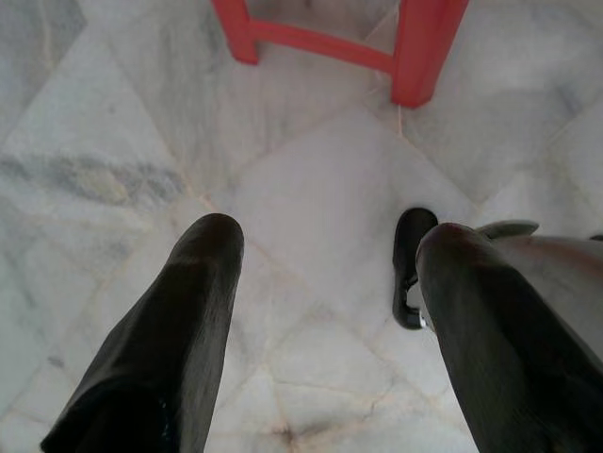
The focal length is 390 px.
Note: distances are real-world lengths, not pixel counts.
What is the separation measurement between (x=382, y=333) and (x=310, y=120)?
37.5 cm

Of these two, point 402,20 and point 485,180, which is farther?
point 485,180

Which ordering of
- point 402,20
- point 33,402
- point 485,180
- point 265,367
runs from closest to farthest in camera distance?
point 402,20 < point 485,180 < point 265,367 < point 33,402

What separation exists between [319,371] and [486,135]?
477 mm

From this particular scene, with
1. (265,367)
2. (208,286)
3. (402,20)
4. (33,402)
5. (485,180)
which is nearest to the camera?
(208,286)

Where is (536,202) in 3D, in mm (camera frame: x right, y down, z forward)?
(371, -36, 607)

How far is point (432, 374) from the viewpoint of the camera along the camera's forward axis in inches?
25.00

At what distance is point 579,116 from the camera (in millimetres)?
592

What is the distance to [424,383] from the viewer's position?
638 mm

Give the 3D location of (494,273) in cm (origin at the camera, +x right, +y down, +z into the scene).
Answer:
(3.7, 0.9, 7.4)

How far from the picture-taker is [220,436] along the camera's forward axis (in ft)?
2.28

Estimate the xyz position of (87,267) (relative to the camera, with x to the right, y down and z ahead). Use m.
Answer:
(-0.400, 0.078, 0.707)

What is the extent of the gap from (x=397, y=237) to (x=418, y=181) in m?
0.10

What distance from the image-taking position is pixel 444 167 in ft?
2.03

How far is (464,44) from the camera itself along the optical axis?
60.2 centimetres

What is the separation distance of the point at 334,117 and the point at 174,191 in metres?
0.30

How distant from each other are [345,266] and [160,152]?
377 millimetres

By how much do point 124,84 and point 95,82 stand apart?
0.06m

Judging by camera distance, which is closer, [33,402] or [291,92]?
[291,92]

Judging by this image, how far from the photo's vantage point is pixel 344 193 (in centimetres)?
63.7

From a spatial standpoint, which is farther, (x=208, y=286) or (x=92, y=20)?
(x=92, y=20)

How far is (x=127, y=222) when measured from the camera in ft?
2.26

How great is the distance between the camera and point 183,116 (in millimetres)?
663
